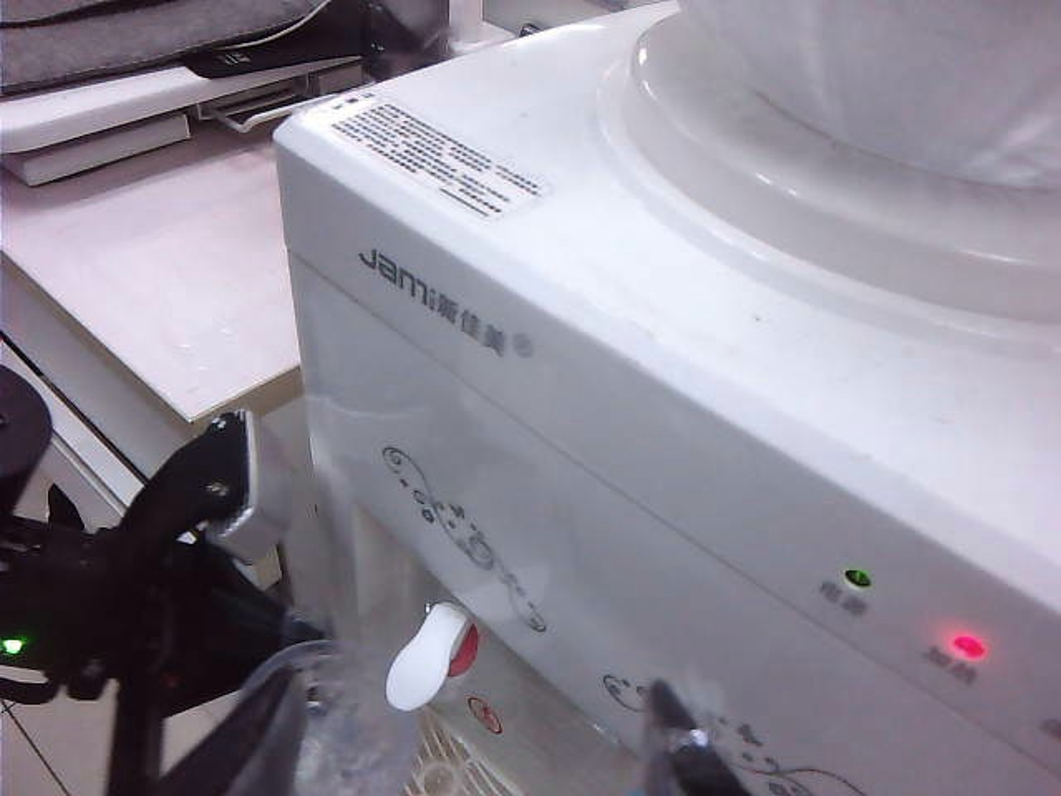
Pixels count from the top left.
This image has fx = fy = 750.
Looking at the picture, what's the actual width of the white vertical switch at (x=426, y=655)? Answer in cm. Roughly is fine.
2 cm.
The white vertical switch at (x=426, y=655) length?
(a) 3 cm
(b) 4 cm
b
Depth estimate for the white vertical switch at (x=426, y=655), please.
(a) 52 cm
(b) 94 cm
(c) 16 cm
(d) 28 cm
d
